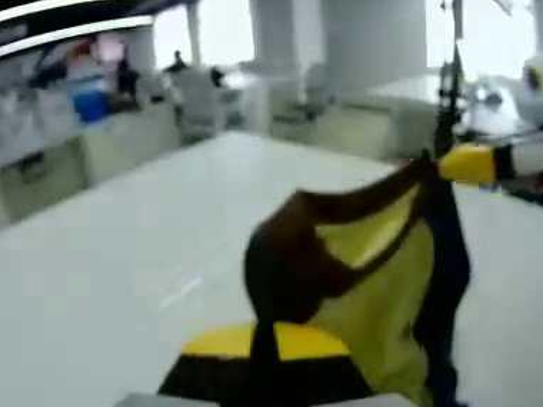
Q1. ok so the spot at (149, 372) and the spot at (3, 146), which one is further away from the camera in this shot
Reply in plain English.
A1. Seen from the camera, of the spot at (149, 372) and the spot at (3, 146) the further one is the spot at (3, 146).

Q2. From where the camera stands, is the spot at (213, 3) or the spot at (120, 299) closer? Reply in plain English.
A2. Comparing how far the spot at (213, 3) and the spot at (120, 299) are from the camera, the nearer is the spot at (120, 299).

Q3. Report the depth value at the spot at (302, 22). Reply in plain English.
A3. In this image, the depth of the spot at (302, 22) is roughly 3.75 meters.

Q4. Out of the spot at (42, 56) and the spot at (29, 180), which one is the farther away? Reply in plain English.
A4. Of the spot at (42, 56) and the spot at (29, 180), the one with the larger depth is the spot at (42, 56).

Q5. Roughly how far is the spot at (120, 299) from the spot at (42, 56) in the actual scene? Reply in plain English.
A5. The estimated distance from the spot at (42, 56) to the spot at (120, 299) is 5.88 meters.

